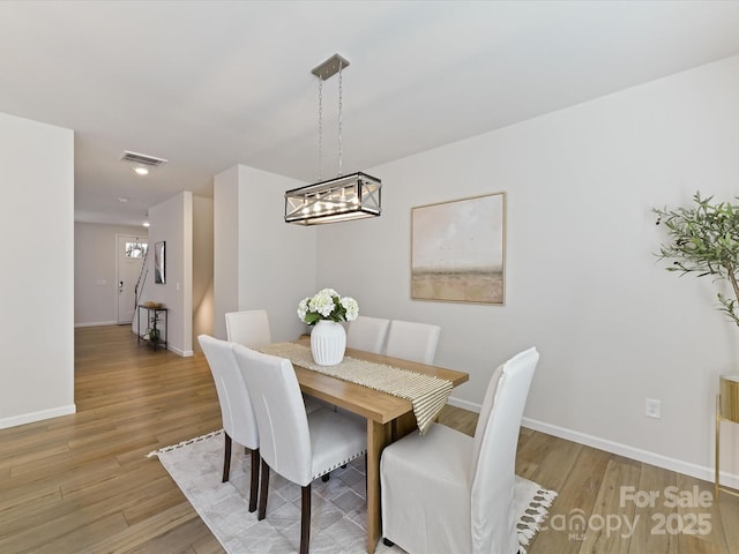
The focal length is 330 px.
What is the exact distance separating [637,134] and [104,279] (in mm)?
10417

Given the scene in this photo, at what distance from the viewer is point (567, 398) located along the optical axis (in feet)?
8.63

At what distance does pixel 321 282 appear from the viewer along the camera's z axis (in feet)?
15.6

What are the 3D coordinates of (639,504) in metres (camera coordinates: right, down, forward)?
(1.54, 1.30, 1.88)

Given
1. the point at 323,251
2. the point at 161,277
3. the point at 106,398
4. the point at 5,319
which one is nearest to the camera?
the point at 5,319

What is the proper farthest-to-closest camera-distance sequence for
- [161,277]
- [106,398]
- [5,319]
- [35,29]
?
[161,277]
[106,398]
[5,319]
[35,29]

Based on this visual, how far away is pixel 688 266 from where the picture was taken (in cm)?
214

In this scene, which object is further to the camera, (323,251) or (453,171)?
(323,251)

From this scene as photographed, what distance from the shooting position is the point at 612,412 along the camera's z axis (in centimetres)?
244

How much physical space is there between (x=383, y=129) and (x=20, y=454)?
12.5ft

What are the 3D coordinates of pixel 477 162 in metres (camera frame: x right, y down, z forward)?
(1.02, -1.09, 3.13)

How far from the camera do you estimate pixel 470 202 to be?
10.4ft

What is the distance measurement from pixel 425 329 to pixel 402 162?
2159 mm

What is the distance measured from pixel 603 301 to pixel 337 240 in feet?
10.1

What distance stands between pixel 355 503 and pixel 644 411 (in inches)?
82.0

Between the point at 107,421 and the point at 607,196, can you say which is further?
the point at 107,421

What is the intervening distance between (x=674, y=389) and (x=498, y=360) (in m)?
1.18

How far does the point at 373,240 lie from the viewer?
4.07 meters

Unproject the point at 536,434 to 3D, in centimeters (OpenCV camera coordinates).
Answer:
(137, 130, 272)

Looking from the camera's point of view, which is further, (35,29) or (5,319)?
(5,319)

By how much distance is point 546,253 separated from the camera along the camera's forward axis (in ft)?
8.95

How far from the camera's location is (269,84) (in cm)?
232

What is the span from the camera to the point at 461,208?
10.6 feet
